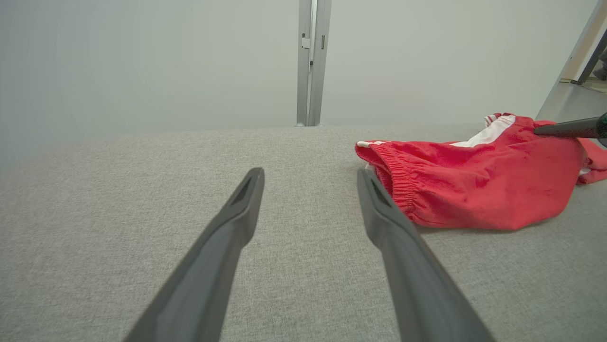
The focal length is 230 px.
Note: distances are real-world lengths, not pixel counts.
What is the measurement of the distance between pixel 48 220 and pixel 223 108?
1.720 ft

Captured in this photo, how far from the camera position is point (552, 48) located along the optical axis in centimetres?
76.5

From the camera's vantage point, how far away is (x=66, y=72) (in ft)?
1.879

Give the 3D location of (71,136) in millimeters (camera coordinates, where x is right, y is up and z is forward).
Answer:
(-695, 79, 660)

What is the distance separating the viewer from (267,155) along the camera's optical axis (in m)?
0.337

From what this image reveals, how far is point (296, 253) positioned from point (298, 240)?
0.014 meters

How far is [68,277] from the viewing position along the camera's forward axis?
0.585 feet

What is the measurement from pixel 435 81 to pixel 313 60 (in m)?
0.422

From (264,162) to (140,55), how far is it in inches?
21.03

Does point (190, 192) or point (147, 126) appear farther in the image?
point (147, 126)

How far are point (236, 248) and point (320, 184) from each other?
0.215m

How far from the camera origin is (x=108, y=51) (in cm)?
56.7

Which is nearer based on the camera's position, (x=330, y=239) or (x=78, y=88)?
(x=330, y=239)

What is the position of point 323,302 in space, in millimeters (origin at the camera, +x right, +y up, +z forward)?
(15, -107, 175)

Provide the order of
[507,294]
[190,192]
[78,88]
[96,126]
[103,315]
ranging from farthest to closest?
[96,126], [78,88], [190,192], [507,294], [103,315]

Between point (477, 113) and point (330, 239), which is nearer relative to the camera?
point (330, 239)

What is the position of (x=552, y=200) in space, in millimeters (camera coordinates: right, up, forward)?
(292, -45, 258)

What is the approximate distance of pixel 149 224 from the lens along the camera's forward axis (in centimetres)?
22.4

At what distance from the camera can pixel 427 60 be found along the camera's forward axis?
716 mm

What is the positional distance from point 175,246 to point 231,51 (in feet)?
1.854

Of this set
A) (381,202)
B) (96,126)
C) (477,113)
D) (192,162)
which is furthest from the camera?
(477,113)

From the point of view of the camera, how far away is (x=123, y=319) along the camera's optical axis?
0.517 ft

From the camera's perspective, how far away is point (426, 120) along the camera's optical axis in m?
0.839
